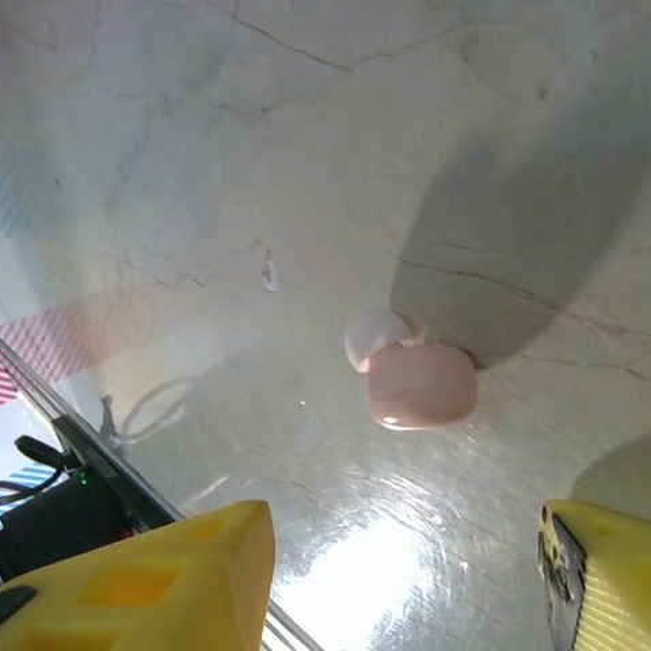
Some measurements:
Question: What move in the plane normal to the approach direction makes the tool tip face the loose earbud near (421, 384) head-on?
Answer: right by 0.3 centimetres; up by 2.5 centimetres

